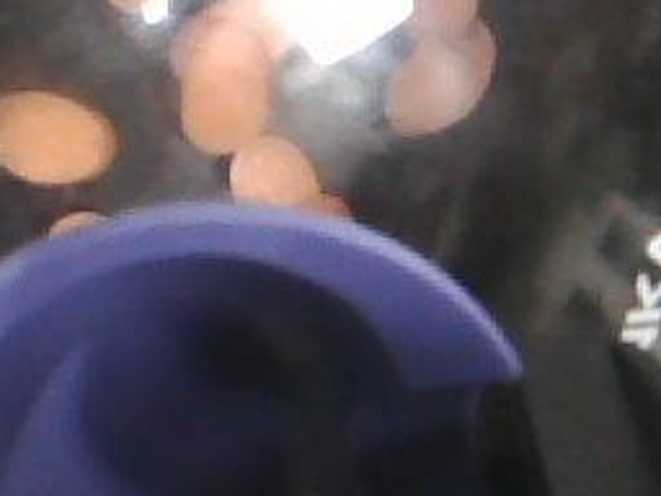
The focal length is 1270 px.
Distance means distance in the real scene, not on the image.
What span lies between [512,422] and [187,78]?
146 mm

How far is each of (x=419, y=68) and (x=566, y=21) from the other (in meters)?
0.031

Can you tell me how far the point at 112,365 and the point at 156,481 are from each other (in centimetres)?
1.2

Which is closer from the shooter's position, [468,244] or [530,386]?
[530,386]

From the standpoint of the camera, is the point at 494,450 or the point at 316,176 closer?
the point at 494,450

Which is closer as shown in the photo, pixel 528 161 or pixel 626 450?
pixel 626 450

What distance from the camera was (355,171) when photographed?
251 mm

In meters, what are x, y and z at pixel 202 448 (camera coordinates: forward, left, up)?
(0.110, 0.011, -0.017)

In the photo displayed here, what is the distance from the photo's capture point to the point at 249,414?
0.109 m

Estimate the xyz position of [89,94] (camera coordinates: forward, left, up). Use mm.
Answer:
(235, 45, 29)

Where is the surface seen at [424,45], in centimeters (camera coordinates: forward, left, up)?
(24.9, -1.8, 3.9)

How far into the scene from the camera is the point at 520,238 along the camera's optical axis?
263 millimetres

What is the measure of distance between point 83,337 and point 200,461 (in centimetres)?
1.7

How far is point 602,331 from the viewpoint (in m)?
0.274

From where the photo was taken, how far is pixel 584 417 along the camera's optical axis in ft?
0.346

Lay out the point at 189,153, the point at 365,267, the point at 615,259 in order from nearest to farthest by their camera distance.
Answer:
the point at 365,267 < the point at 189,153 < the point at 615,259

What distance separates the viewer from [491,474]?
110 millimetres

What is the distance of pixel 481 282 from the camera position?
26.4 cm

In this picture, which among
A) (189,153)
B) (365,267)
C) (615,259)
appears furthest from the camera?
(615,259)

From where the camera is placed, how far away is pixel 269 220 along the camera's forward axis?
0.093 m

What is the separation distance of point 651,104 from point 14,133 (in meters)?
0.127

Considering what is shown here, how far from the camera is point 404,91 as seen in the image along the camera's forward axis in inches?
9.85
